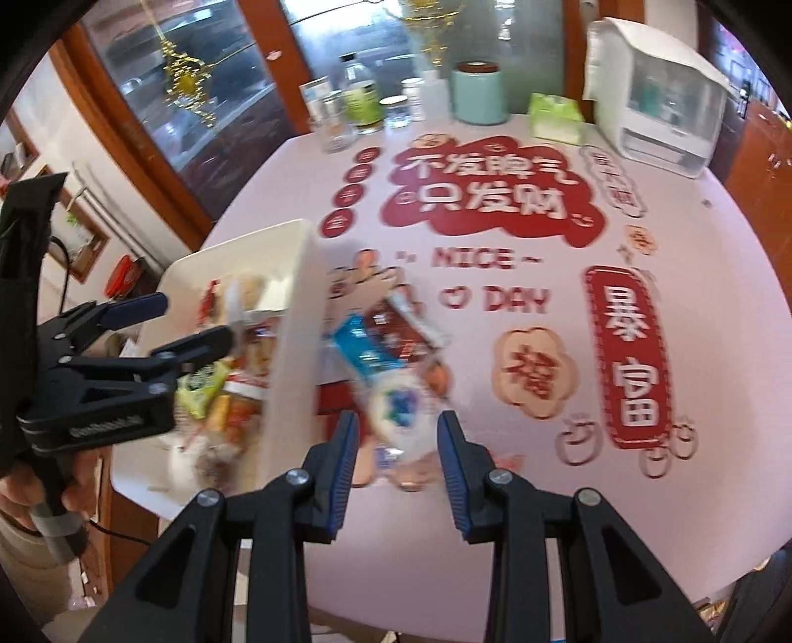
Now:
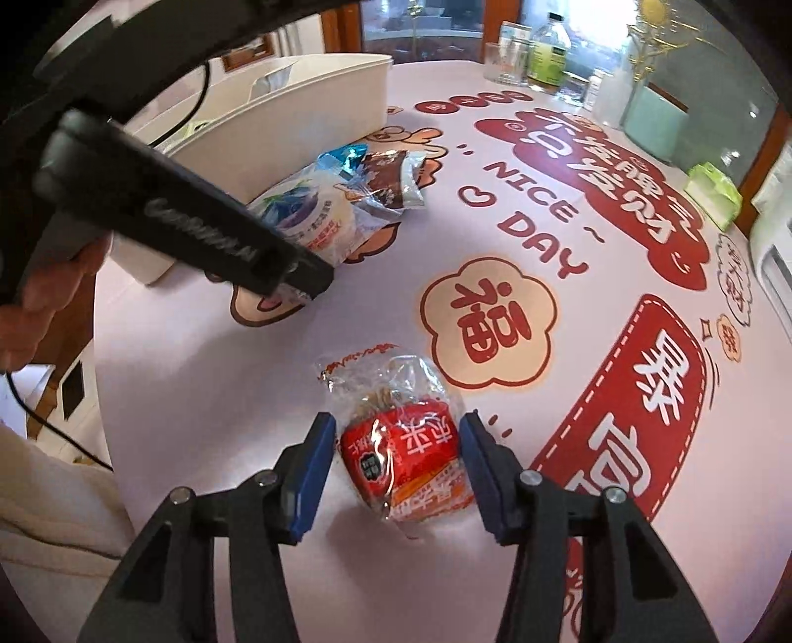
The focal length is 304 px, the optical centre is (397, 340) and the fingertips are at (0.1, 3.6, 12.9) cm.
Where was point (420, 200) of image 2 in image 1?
[440, 333]
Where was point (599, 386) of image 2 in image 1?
[602, 355]
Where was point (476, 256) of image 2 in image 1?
[497, 343]
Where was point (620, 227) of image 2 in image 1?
[537, 235]
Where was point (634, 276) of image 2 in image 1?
[569, 265]
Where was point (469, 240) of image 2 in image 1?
[483, 335]
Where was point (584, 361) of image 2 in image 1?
[587, 350]
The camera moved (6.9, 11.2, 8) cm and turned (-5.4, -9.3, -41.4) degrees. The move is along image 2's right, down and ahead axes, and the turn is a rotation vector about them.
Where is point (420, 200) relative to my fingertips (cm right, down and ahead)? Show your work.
In image 1: (440, 333)
Lens distortion: too large to triangulate
Depth ≈ 19.4 cm
Right of the camera ≈ 1.6 cm
Down from the camera ≈ -9.7 cm
Offset = (right, down, depth) − fingertips = (1.6, -9.7, 19.4) − (0.1, 3.6, 12.9) = (1.5, -13.3, 6.5) cm
Between the fingers? no
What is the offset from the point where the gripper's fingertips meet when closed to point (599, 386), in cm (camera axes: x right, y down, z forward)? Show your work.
In image 1: (602, 355)
Lens distortion: too large to triangulate
Depth ≈ 14.6 cm
Right of the camera ≈ 11.7 cm
Down from the camera ≈ 2.6 cm
Offset = (right, down, depth) − fingertips = (11.7, 2.6, 14.6) − (0.1, 3.6, 12.9) = (11.6, -1.0, 1.7) cm
Between the fingers? no
